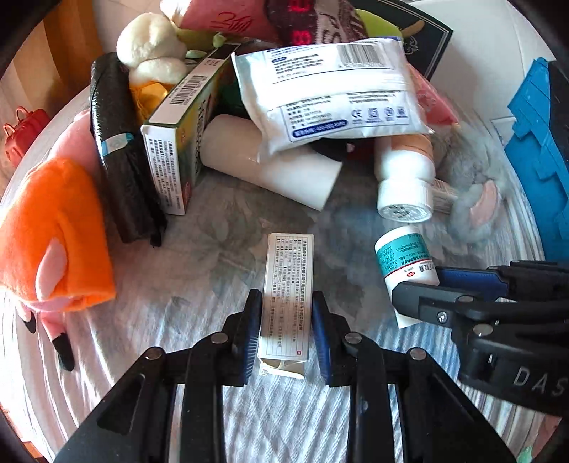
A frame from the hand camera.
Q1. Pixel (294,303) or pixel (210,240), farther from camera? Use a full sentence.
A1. Comparing how far pixel (294,303) and pixel (210,240) are from the camera, the farther is pixel (210,240).

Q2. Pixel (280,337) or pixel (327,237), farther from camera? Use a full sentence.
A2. Comparing how far pixel (280,337) and pixel (327,237) are from the camera, the farther is pixel (327,237).

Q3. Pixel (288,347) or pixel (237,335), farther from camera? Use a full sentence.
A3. Comparing how far pixel (288,347) and pixel (237,335) are from the camera, the farther is pixel (288,347).

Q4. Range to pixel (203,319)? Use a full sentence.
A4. The distance from the camera to pixel (203,319) comes out to 11.3 cm.

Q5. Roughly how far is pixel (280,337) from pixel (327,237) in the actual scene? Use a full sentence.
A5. The Euclidean distance from pixel (280,337) to pixel (327,237) measures 7.0 cm.

